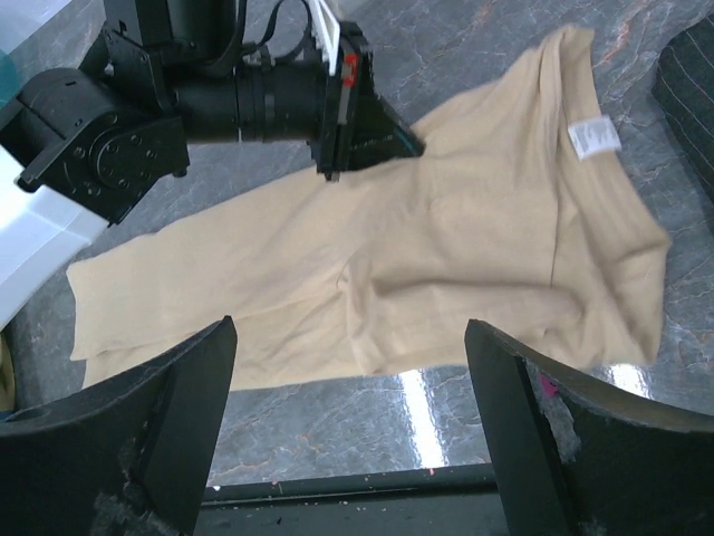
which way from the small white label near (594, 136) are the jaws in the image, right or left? Left
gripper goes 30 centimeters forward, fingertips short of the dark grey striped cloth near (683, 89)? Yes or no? No
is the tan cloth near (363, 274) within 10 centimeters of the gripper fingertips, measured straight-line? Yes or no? No
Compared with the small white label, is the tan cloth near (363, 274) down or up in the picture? Down
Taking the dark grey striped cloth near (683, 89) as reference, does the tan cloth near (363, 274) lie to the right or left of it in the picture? Left
